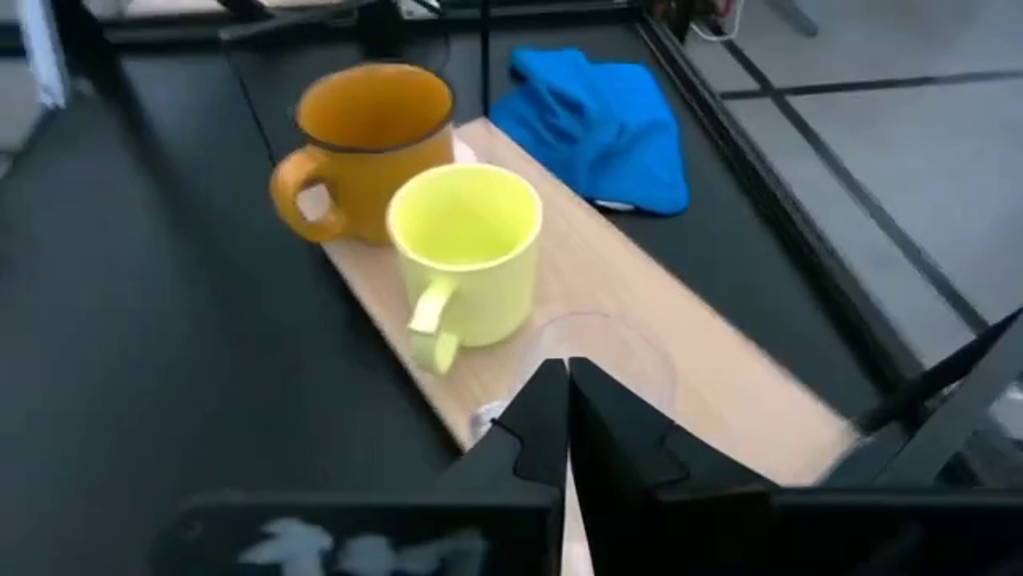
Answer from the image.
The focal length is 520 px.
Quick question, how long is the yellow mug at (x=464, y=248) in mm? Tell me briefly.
Approximately 113 millimeters.
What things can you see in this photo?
There are two mugs and a clear round item on a light wooden board, a blue cloth item on a black surface, and the black gripper.
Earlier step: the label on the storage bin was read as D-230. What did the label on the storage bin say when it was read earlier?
The storage bin's label was read as D-230.
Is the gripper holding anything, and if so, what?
No, nothing in its grip
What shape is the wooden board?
The board is a long, flat rectangle.
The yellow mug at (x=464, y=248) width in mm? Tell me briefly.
Maybe 76 millimeters.
